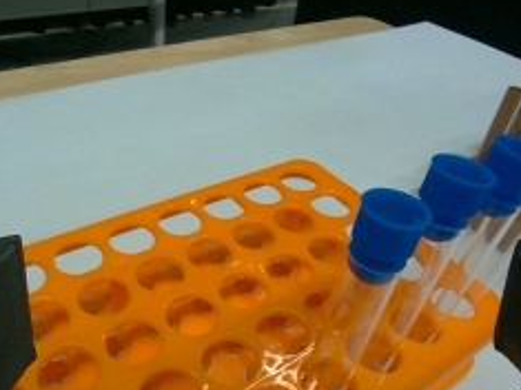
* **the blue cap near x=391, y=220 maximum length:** 2 cm
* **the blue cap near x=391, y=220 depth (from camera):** 11 cm
